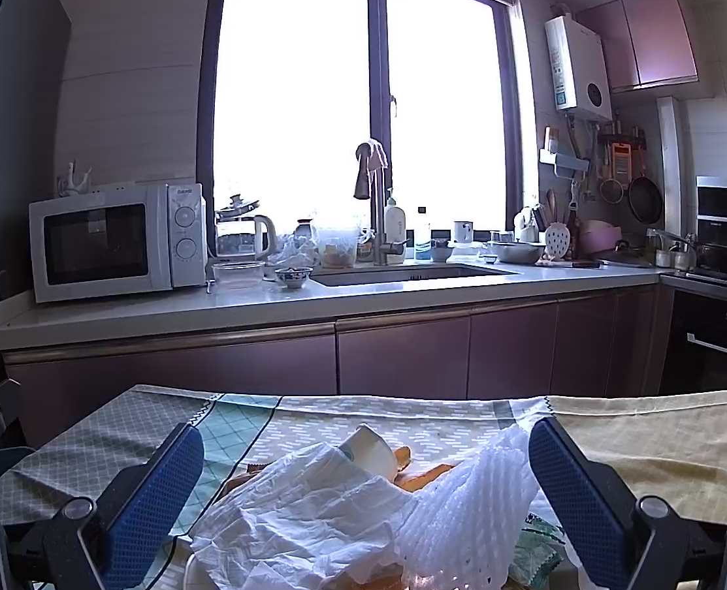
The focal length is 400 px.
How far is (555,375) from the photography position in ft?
3.689

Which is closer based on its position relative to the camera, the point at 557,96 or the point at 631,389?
the point at 631,389

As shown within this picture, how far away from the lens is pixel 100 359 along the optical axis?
63.7cm

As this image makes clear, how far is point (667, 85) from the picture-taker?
1.354 m

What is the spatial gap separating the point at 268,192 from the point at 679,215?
1962 millimetres

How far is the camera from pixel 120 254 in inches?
31.53

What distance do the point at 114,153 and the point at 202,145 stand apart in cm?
31.7

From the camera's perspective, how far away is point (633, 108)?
171.2 cm

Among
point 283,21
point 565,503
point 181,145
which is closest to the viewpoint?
point 565,503

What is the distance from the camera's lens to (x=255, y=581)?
0.165 metres

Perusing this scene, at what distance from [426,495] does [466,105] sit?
1845mm

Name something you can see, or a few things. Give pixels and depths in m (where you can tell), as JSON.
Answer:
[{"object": "patterned tablecloth", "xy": [688, 469], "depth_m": 0.281}, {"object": "microwave", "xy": [113, 241], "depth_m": 0.790}, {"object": "white foam fruit net", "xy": [465, 522]}, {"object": "kitchen counter", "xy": [257, 307], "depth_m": 0.750}, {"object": "crumpled white tissue", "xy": [295, 522], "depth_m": 0.207}, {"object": "sink", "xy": [414, 273]}]

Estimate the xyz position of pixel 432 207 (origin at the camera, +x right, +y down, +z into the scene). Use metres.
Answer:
(0.293, -0.378, 1.681)

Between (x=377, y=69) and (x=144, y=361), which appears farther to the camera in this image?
(x=377, y=69)

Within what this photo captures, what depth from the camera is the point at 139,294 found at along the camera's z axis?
33.84 inches

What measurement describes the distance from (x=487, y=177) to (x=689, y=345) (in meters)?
1.185

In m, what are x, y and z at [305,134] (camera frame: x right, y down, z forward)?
(-0.217, -0.606, 1.416)

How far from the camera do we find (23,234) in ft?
2.431
